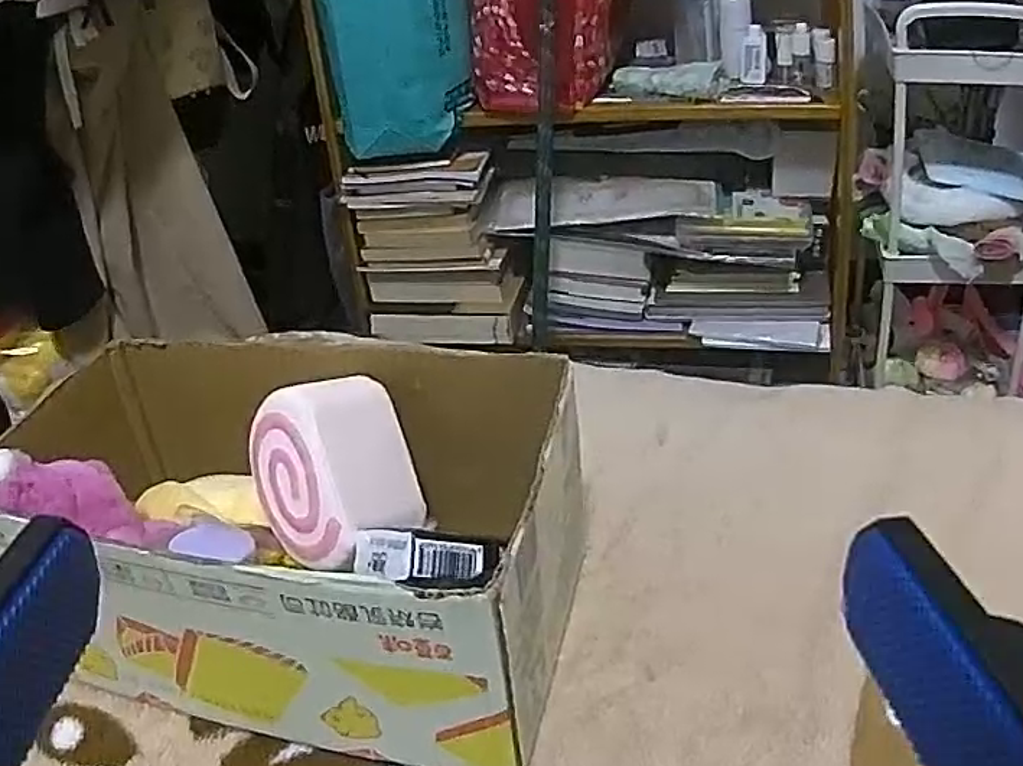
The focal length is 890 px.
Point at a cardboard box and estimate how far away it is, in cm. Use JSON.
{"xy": [318, 654], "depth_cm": 28.7}
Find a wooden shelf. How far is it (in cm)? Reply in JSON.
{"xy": [693, 114], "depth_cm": 105.6}
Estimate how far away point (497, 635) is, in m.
0.260
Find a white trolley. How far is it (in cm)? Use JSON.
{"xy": [967, 192], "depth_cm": 88.2}
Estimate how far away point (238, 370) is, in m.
0.424
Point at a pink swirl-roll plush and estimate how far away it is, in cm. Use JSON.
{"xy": [334, 473], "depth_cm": 35.2}
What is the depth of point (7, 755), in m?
0.074
